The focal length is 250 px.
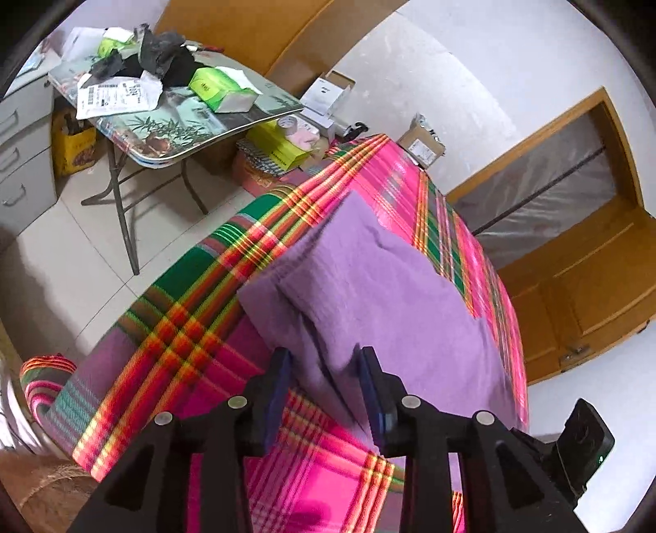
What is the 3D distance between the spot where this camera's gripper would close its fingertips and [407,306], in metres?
0.093

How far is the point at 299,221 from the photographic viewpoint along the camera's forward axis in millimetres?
187

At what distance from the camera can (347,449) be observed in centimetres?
12.7

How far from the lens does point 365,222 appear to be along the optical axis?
7.35 inches

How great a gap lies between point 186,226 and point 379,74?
3.870 feet

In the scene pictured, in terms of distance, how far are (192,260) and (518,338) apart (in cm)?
83.8

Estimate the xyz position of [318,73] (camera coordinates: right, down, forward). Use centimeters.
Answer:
(-3.3, -107.0, 91.2)

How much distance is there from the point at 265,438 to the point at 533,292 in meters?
1.748

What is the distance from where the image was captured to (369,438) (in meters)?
0.135

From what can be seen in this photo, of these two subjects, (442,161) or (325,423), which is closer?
(325,423)

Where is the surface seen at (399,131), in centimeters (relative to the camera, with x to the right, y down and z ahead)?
(38.9, -82.1, 109.6)

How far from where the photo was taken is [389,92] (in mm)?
968

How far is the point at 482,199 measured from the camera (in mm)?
1387

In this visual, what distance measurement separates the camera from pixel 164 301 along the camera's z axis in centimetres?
10.2

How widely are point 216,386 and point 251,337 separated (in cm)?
3.2

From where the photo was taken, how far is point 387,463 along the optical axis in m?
0.138

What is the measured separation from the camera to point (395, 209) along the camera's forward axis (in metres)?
0.323

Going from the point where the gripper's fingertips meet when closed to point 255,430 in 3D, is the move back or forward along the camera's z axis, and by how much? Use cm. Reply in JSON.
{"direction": "back", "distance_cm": 6.6}

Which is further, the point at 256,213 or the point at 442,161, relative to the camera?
the point at 442,161

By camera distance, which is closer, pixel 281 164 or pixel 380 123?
pixel 281 164

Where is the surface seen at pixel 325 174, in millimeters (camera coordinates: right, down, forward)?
(0, -121, 249)

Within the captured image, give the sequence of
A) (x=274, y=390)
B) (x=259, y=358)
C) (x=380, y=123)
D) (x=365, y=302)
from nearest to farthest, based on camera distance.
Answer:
(x=274, y=390) < (x=259, y=358) < (x=365, y=302) < (x=380, y=123)

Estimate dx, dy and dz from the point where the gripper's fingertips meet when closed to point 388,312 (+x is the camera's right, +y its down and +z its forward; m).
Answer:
(0.044, -0.018, 0.042)

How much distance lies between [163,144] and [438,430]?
1.397ft

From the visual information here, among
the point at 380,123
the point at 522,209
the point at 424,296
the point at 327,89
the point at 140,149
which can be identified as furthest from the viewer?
the point at 522,209

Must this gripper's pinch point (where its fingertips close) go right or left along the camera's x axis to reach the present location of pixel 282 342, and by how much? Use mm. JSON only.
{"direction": "left", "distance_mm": 20}

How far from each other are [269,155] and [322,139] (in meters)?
0.303
